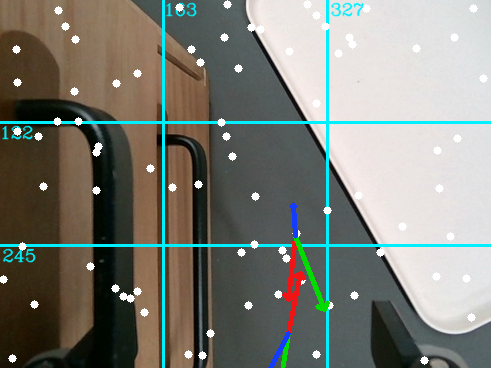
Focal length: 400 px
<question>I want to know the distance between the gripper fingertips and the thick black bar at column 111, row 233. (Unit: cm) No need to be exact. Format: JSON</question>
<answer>{"answer_cm": 6}</answer>
